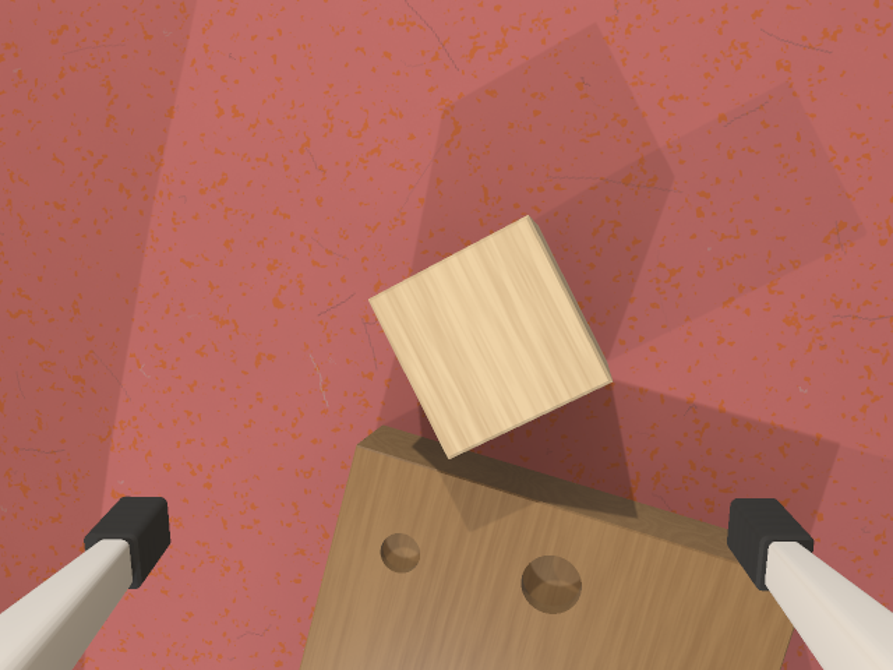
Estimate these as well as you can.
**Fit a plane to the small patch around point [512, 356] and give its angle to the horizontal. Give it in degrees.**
about 0°

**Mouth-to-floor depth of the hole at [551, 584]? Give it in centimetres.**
about 0.6 centimeters

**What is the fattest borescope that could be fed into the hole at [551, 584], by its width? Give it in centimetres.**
about 1.8 centimeters

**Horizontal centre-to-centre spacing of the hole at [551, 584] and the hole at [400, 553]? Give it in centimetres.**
about 4.6 centimeters

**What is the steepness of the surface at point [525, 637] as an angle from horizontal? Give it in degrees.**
about 0°

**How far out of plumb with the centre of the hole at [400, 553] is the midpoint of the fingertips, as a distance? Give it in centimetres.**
about 5.2 centimeters

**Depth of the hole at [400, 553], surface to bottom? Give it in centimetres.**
about 0.4 centimeters

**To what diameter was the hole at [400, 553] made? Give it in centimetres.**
about 1.3 centimeters

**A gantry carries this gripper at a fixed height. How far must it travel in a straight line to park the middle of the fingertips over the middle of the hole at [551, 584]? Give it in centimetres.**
about 5.1 centimeters

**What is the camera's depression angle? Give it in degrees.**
about 79°

